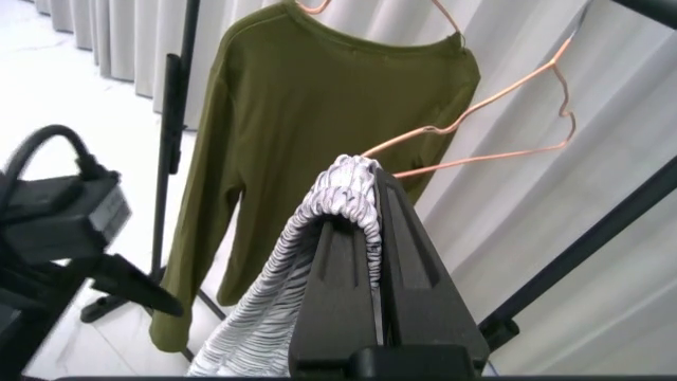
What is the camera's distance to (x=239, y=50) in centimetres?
39.3

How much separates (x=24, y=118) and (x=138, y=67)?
1.716 ft

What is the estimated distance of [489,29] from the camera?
0.866 meters

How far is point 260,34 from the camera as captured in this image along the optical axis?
0.387 meters

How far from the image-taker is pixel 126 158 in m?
1.395

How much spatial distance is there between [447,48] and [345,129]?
0.176 metres

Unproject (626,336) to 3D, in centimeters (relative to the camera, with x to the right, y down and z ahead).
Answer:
(84.2, 41.4, 96.9)

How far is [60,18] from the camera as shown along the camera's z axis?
6.017 feet

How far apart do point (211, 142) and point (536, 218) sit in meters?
0.953

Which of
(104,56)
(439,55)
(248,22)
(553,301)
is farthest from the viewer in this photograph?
(104,56)

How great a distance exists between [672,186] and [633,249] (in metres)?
0.759

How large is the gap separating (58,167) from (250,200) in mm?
1140

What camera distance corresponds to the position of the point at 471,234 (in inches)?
42.59

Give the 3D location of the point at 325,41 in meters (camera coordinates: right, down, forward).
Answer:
(-0.012, -0.180, 0.407)

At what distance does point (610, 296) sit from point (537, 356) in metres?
0.325

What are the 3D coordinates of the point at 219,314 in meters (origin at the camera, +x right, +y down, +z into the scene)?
(-0.360, 0.380, 1.057)

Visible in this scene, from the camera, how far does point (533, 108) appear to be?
2.907 ft

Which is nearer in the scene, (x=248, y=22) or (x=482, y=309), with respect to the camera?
(x=248, y=22)

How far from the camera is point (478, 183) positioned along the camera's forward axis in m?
1.024

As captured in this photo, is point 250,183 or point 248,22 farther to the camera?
point 250,183

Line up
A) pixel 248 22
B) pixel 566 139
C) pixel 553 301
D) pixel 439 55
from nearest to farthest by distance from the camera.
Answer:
pixel 248 22
pixel 439 55
pixel 566 139
pixel 553 301

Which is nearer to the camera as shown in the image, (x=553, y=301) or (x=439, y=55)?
(x=439, y=55)

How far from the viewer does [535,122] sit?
0.898 metres
